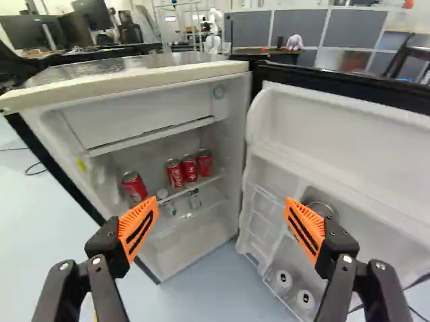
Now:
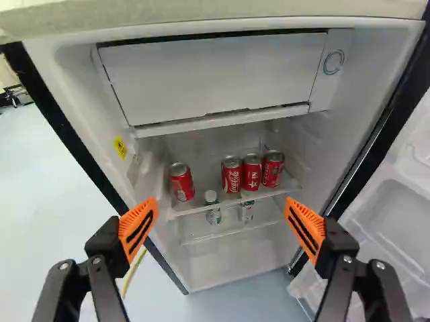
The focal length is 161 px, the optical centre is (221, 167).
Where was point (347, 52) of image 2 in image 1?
[225, 85]
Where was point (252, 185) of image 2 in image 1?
[192, 177]
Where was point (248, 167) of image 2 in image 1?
[185, 164]
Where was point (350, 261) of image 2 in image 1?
on the gripper
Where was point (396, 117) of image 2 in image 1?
hidden
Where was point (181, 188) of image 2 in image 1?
[136, 191]
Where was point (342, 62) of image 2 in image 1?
[225, 90]
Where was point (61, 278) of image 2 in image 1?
on the gripper
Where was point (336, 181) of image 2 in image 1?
[241, 162]
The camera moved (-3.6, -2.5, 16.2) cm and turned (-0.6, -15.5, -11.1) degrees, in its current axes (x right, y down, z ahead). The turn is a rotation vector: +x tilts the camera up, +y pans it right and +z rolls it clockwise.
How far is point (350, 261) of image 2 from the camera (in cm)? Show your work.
In image 1: it moves with the camera, so can't triangulate
Depth by eye ≈ 10.3 cm
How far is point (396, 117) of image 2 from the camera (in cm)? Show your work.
In image 1: hidden, so can't triangulate
Depth by eye ≈ 22.8 cm
